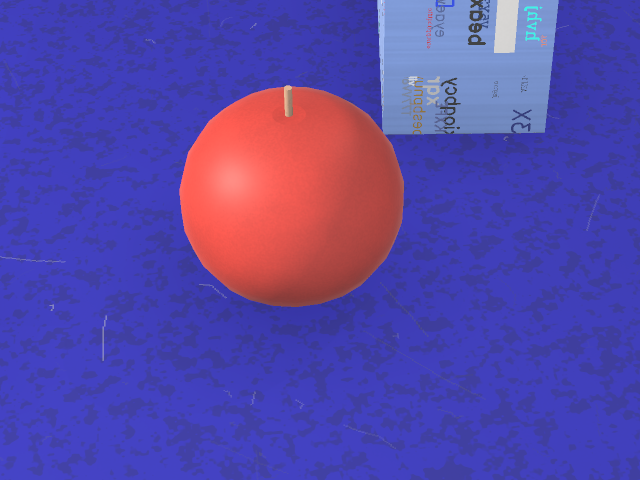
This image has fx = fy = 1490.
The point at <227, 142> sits 46.1 centimeters from the camera.
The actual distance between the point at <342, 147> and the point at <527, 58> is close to 11.2 centimeters.
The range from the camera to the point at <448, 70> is 54.2 centimeters.
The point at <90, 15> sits 62.7 centimeters from the camera.
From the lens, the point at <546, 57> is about 53.8 centimeters away.
